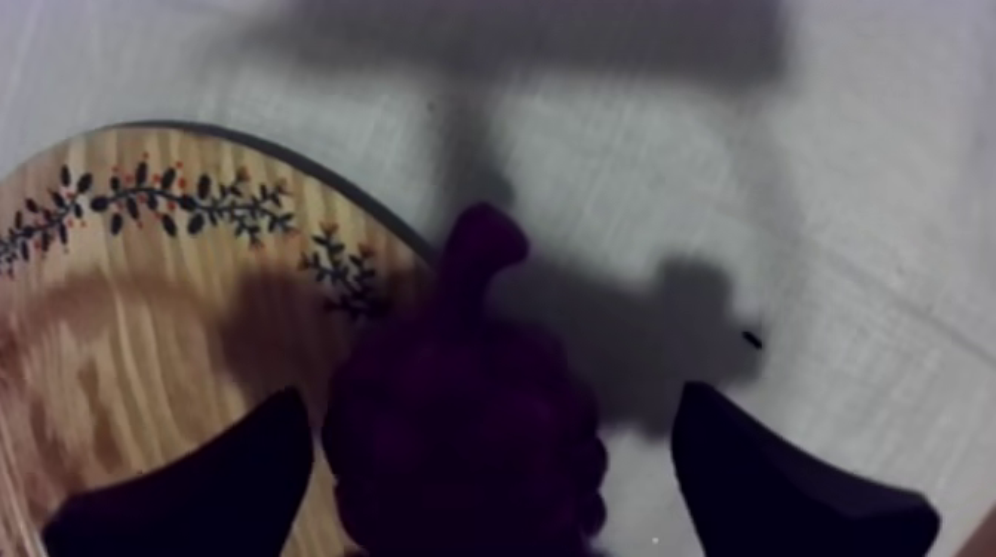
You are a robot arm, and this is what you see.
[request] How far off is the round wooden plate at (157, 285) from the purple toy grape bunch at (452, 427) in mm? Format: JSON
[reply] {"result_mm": 115}
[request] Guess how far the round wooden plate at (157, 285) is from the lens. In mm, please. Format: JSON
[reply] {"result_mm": 154}
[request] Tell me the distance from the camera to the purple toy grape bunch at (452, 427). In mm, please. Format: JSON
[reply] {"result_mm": 101}
